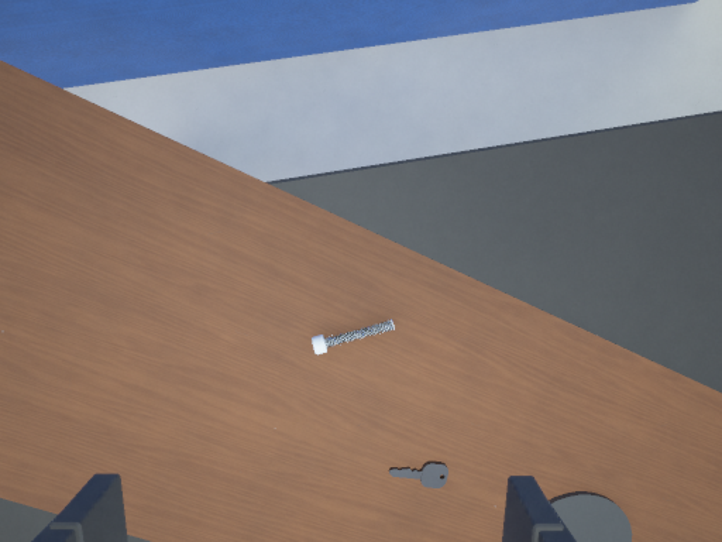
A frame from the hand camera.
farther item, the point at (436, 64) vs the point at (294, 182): point at (436, 64)
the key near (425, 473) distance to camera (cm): 32.2
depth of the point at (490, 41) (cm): 99.8
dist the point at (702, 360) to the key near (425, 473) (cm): 23.5
